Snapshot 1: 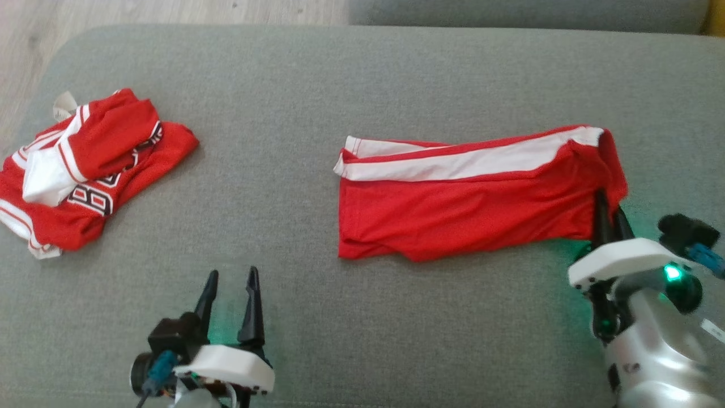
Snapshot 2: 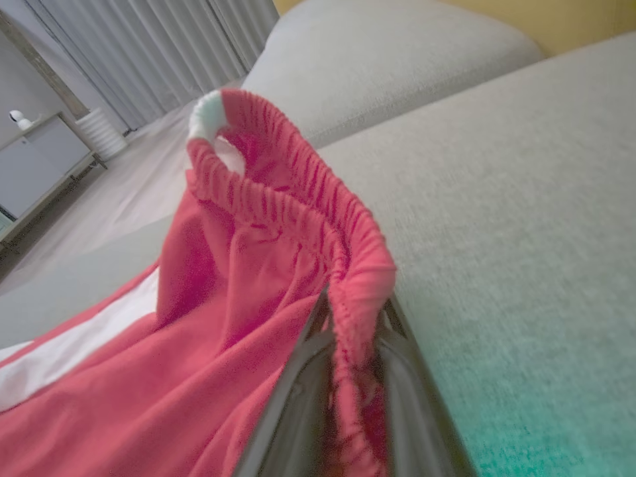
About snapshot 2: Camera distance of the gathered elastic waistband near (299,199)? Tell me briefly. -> Roughly 0.13 m from the viewpoint.
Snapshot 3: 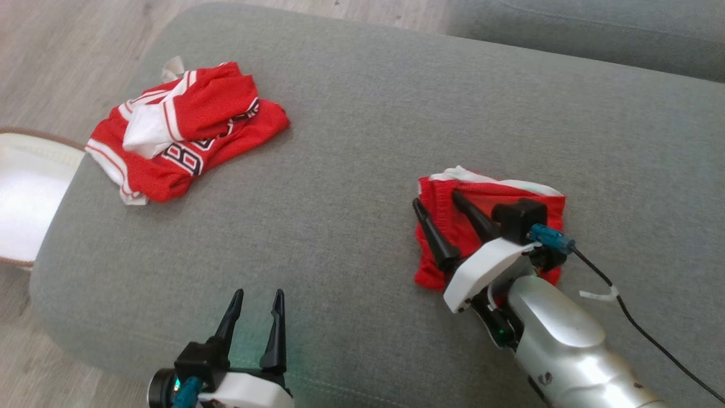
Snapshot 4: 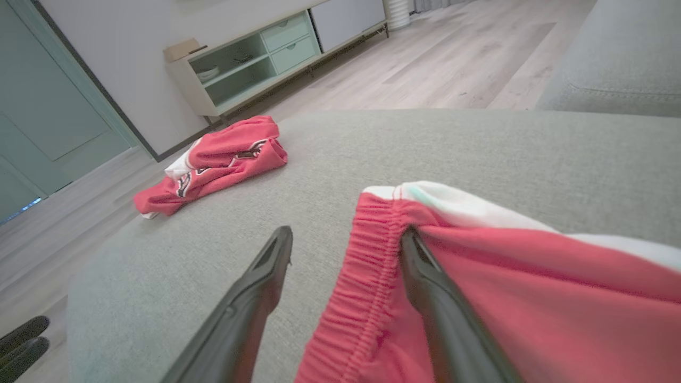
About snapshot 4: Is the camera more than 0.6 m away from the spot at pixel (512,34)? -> Yes.
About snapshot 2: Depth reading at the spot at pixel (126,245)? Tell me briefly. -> About 0.34 m.
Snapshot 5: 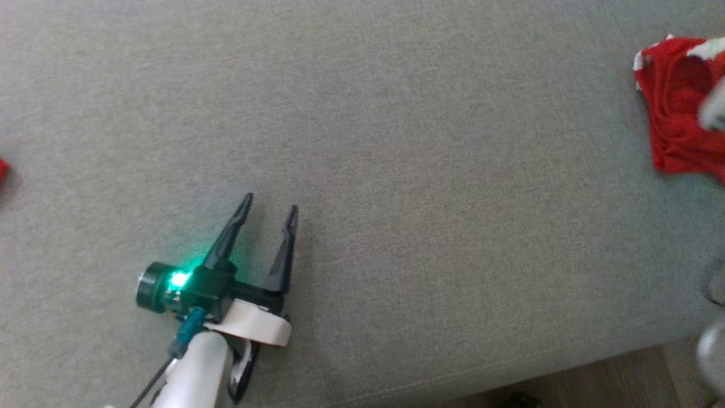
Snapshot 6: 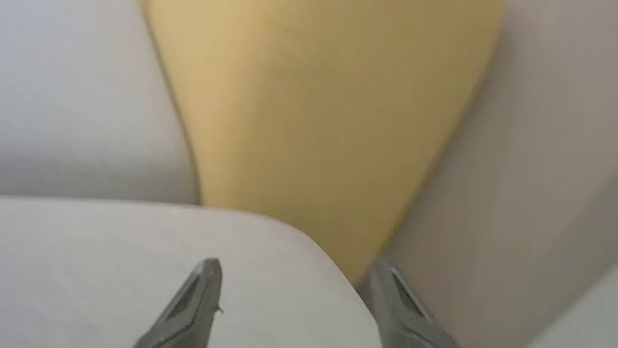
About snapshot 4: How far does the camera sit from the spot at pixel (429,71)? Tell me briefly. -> It's roughly 1.54 m from the lens.
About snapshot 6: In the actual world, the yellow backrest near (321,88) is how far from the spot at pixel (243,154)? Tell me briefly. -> Around 0.12 m.
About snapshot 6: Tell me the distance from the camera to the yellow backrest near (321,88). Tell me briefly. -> Roughly 0.42 m.
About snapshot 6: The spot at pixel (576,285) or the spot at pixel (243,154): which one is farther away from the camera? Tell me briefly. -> The spot at pixel (576,285), it's more distant.
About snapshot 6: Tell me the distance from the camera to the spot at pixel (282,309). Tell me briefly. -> That's 0.27 m.
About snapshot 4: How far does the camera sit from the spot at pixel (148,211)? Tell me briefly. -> The camera is 0.32 m from the spot at pixel (148,211).
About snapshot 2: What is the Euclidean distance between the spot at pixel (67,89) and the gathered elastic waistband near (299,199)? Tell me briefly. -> About 3.63 m, straight-line.
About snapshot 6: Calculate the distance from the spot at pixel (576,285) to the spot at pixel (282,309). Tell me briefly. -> Just about 0.48 m.
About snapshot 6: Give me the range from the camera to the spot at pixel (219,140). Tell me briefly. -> Roughly 0.47 m.
